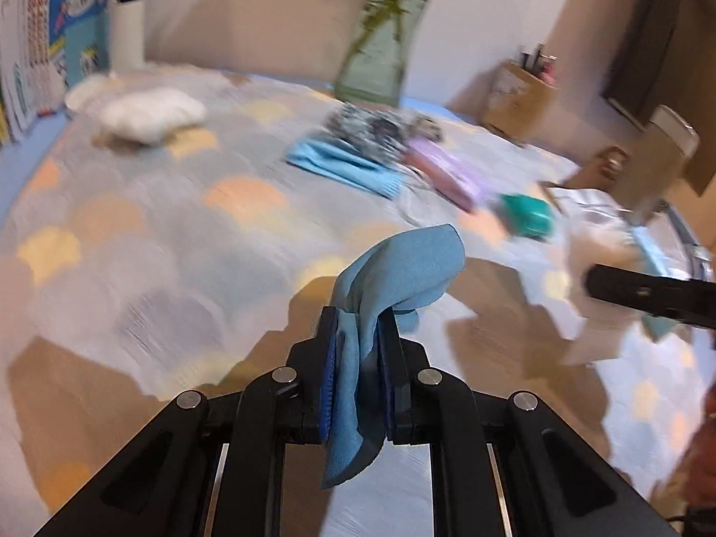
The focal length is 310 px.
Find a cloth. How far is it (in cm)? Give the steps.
Position in the image: (326, 156)
Opposite edges: (294, 144), (401, 182)
Span in the image = √((401 − 294)² + (182 − 144)²) = 114 px
Actual span ≈ 9.3 cm
Depth = focal length × actual span / span in the image = 310 × 9.3 / 114 = 25.3 cm
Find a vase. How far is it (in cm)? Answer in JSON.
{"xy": [365, 68], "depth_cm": 35.5}
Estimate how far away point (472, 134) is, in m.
0.396
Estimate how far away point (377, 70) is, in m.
0.358
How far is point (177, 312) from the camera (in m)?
0.138
